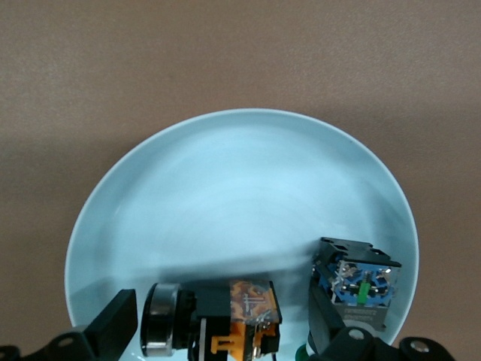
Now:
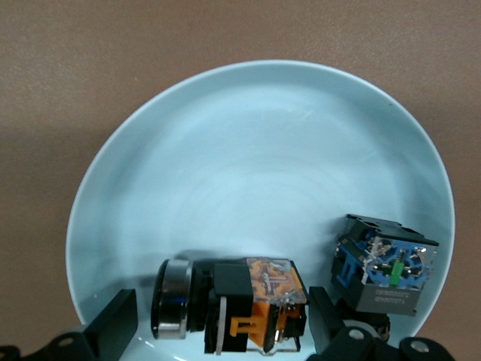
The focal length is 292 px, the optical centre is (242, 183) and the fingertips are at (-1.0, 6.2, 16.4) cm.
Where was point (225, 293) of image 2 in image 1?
[206, 315]
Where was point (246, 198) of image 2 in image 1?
[227, 225]
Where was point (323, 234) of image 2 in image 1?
[300, 255]
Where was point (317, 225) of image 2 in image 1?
[294, 247]
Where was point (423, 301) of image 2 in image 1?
[392, 316]
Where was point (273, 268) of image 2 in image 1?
[253, 288]
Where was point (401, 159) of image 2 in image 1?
[369, 187]
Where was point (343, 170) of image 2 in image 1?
[316, 198]
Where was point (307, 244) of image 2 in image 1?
[286, 265]
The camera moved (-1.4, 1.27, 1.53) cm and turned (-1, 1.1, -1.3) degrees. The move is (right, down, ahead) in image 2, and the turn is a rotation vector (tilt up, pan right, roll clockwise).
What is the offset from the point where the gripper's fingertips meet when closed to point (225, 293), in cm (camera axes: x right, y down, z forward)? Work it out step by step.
Same point in image 1: (206, 315)
Lens distortion: small
With the camera's turn undone = (206, 315) rotated by (1, -1.1, 1.3) degrees = (198, 308)
Parallax in x = 198 − 225 = -27 px
Pixels from centre = 198 − 242 = -44 px
Depth = (focal length × move right − pixels from centre × move ahead) / parallax = (292 × (-1.4) − (-44) × 1.53) / (-27) = (-408.8 − (-67.32)) / (-27) = -341.48 / (-27) = 12.6 cm
Right of the camera = (x − centre x) × depth / focal length = (225 − 242) × 12.6 / 292 = -0.7 cm
Down from the camera = (y − centre y) × depth / focal length = (293 − 183) × 12.6 / 292 = 4.7 cm
From the fingertips = (right, down, depth) − fingertips = (-0.7, 4.7, 12.6) − (-1.0, 6.2, 16.4) = (0.3, -1.5, -3.8) cm
Between the fingers? maybe
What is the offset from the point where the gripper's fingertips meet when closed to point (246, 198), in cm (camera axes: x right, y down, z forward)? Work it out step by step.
Same point in image 1: (227, 225)
Lens distortion: small
With the camera's turn undone = (227, 225) rotated by (1, -1.1, 1.3) degrees = (221, 219)
Parallax in x = 221 − 246 = -25 px
Pixels from centre = 221 − 242 = -21 px
Depth = (focal length × move right − pixels from centre × move ahead) / parallax = (292 × (-1.4) − (-21) × 1.53) / (-25) = (-408.8 − (-32.13)) / (-25) = -376.67 / (-25) = 15.1 cm
Right of the camera = (x − centre x) × depth / focal length = (246 − 242) × 15.1 / 292 = 0.2 cm
Down from the camera = (y − centre y) × depth / focal length = (198 − 183) × 15.1 / 292 = 0.8 cm
From the fingertips = (right, down, depth) − fingertips = (0.2, 0.8, 15.1) − (-1.0, 6.2, 16.4) = (1.2, -5.4, -1.3) cm
Between the fingers? no
